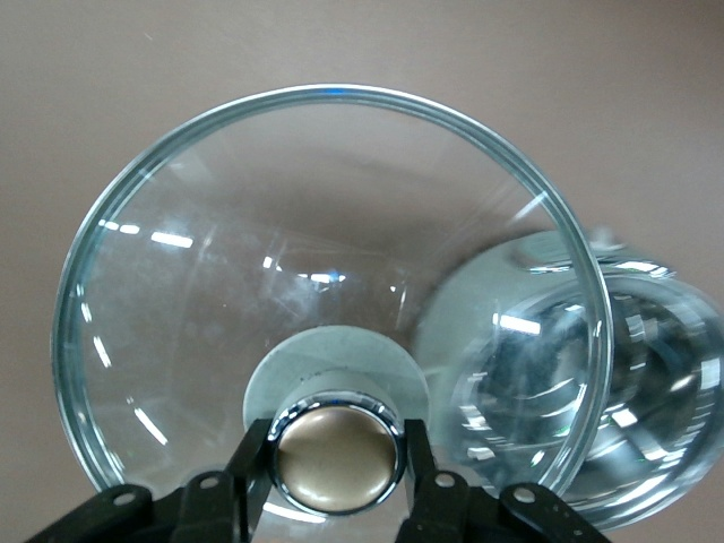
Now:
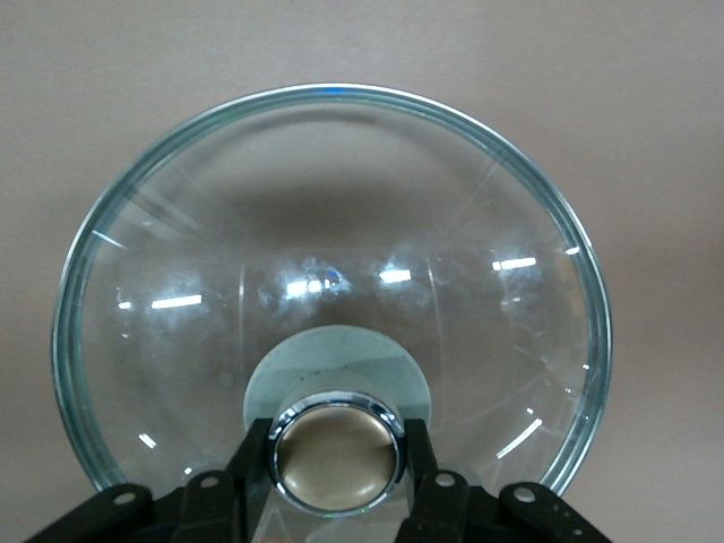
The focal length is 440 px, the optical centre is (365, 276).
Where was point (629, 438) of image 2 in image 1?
hidden
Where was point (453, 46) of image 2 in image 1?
[166, 130]
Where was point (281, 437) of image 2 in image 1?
moved
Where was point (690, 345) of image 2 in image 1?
hidden
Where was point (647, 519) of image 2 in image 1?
hidden
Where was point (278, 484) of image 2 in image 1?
moved
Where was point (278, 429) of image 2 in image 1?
moved
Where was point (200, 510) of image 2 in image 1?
on the gripper
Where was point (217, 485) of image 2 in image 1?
on the gripper
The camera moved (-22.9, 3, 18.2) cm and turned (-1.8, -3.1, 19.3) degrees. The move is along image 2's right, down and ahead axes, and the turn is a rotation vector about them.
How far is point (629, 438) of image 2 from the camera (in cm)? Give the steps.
In image 1: hidden, so can't triangulate
Depth ≈ 29.0 cm
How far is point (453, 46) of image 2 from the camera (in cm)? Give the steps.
In image 1: (166, 130)
Lens distortion: small
Without the rotation = (166, 130) rotated by (1.8, 3.1, -19.3) degrees = (154, 188)
Disparity in x = 154 - 453 = -299 px
Pixels from centre = 154 - 365 = -211 px
Depth = (focal length · move right - pixels from centre · move ahead) / disparity = (440 · (-22.9) - (-211) · 18.2) / (-299) = (-10076 - (-3840.2)) / (-299) = -6235.8 / (-299) = 20.9 cm
